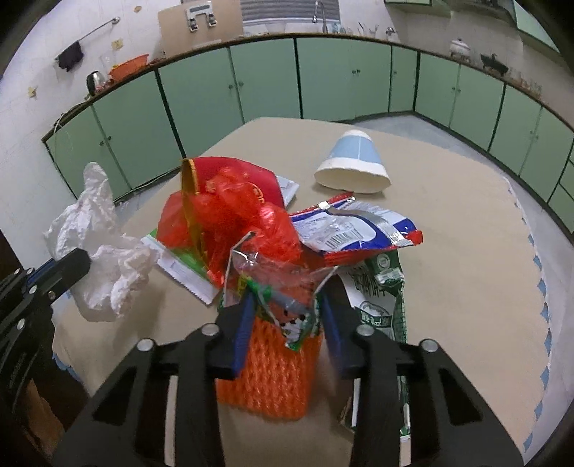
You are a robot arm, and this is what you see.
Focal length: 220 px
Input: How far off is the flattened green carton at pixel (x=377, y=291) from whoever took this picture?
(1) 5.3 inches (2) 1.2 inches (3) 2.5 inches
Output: (1)
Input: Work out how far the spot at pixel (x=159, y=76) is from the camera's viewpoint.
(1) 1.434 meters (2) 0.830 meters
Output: (2)
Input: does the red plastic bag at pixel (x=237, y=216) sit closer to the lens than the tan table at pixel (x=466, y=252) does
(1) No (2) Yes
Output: (2)
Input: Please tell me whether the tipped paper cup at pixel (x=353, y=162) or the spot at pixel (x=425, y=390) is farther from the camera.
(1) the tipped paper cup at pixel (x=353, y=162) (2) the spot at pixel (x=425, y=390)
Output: (1)
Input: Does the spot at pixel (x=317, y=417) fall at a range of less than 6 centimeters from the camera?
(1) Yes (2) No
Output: (2)
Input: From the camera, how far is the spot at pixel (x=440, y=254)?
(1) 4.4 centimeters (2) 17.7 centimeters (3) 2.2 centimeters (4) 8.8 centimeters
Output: (2)
